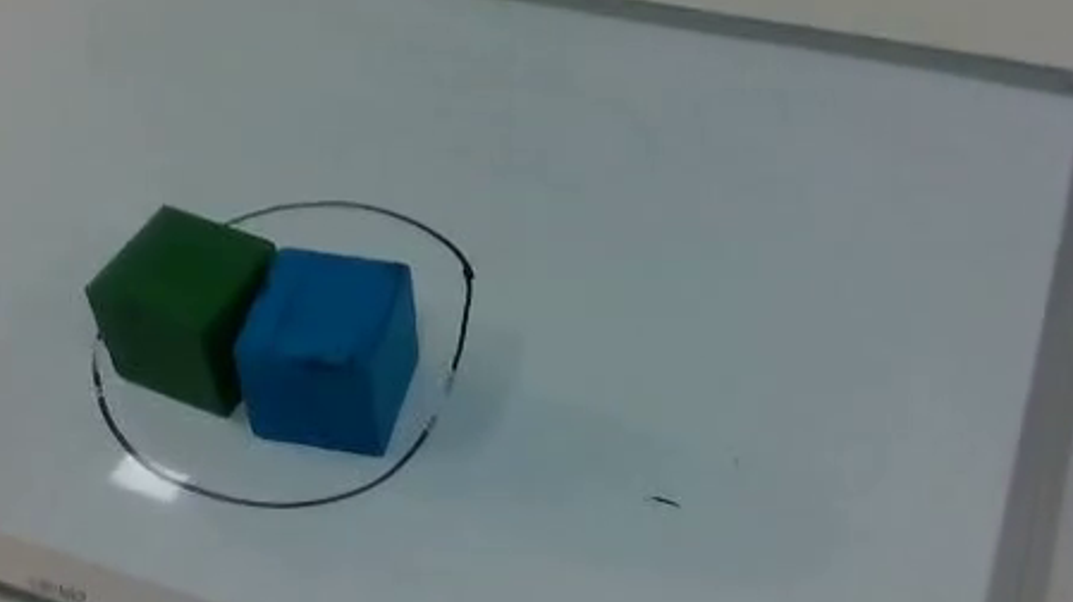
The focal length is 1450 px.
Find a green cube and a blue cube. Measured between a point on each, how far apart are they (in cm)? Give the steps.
Green cube: pixel (175, 295), depth ≈ 49.9 cm
Blue cube: pixel (328, 335), depth ≈ 47.9 cm
Gap in the image plane ≈ 5.6 cm
Depth gap = 49.9 - 47.9 = 2.0 cm
Total distance = √(gap in the image plane² + depth gap²) = √(5.6² + 2.0²) = 5.9 cm
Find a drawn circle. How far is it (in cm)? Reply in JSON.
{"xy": [189, 450], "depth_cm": 51.6}
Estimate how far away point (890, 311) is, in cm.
54.1
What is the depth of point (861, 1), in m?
0.690
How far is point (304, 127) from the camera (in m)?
0.643
